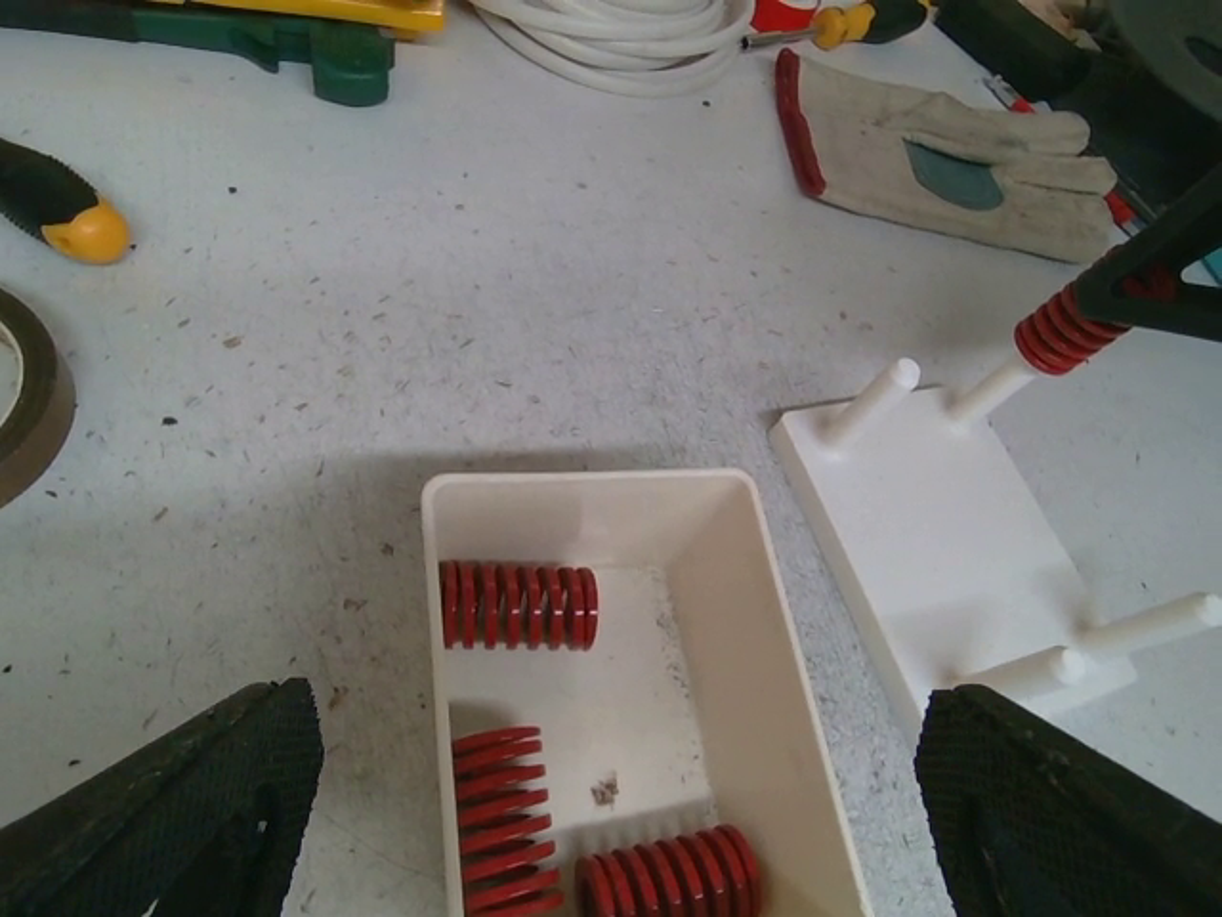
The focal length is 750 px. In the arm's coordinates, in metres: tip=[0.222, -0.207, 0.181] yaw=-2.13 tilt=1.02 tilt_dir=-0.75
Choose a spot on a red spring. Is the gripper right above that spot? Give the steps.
Red spring: at (493, 602)
Going straight down, the gripper lands at: (487, 834)
Gap right in the picture ≈ -0.005 m
Gap up in the picture ≈ 0.069 m
Picture right, in the arm's axes = (cos(yaw), sin(yaw)) = (cos(-2.13), sin(-2.13)) = (-0.531, -0.848)
Picture up, in the arm's axes = (-sin(yaw), cos(yaw)) = (0.848, -0.531)
Move = gap right × picture right + gap up × picture up = -0.005 × (-0.531, -0.848) + 0.069 × (0.848, -0.531) = (0.061, -0.032) m
New position = tip + move = (0.222, -0.207) + (0.061, -0.032) = (0.283, -0.239) m
Length of the move = √(0.061² + (-0.032)²) = 0.069 m
Lined up (within 0.02 m)? 0.069 ≥ 0.02, so no
